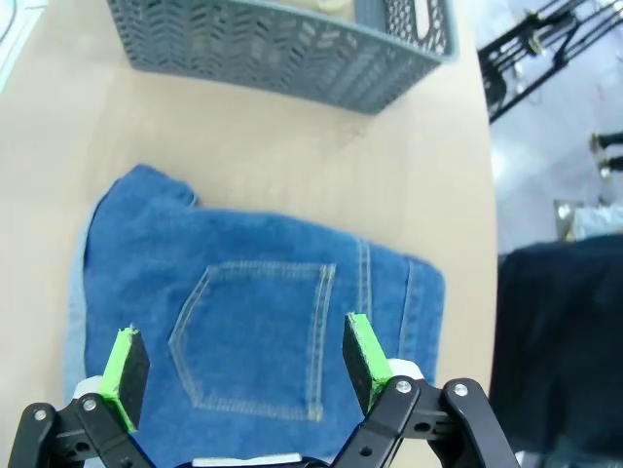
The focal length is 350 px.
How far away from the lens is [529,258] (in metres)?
0.445

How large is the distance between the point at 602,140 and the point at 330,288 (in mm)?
2514

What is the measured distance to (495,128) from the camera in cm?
147.1

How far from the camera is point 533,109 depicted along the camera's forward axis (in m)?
1.575

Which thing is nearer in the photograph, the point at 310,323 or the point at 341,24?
the point at 341,24

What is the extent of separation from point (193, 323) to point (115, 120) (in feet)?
0.703

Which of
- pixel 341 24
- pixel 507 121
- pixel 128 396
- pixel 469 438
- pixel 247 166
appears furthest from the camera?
pixel 507 121

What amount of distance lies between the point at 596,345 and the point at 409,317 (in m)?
0.237

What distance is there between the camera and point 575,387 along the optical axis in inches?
11.86

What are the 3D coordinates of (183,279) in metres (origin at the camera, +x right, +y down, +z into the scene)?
(-0.096, 0.029, 0.248)

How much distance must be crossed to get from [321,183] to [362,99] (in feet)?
0.310

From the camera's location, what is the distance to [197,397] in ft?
0.831

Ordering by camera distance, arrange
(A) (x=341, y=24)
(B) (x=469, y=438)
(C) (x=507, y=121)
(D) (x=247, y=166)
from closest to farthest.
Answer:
(B) (x=469, y=438) < (A) (x=341, y=24) < (D) (x=247, y=166) < (C) (x=507, y=121)

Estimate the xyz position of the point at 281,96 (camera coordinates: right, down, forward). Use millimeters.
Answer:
(-31, -149, 340)

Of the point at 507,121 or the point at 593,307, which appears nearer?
the point at 593,307

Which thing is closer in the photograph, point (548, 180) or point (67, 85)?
point (67, 85)

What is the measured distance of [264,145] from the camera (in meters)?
0.329

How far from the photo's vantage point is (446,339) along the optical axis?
34.9 centimetres

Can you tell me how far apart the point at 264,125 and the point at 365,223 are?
0.458 ft

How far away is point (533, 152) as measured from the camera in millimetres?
1526

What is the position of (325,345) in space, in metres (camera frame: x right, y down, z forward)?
(0.011, 0.089, 0.289)

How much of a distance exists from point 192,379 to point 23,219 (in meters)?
0.232

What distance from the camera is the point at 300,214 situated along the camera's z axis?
32.9 cm
